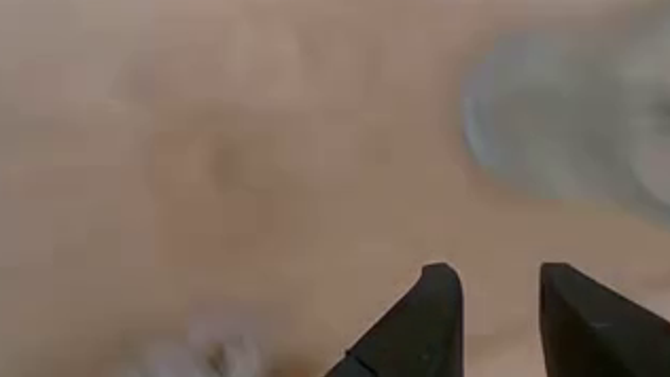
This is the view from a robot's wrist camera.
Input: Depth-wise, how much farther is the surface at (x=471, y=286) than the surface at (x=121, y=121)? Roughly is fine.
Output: Estimated 3cm.
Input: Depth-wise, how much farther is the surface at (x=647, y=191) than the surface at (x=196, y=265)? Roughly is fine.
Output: Estimated 4cm.
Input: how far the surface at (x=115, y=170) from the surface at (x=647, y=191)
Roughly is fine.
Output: Approximately 19cm.
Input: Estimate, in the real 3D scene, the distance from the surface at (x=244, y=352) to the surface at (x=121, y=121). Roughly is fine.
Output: Somewhere around 8cm.
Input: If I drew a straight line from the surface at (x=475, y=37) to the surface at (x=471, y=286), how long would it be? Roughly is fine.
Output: They're about 9cm apart.
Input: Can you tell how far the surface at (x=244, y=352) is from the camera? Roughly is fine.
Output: The depth is 23cm.
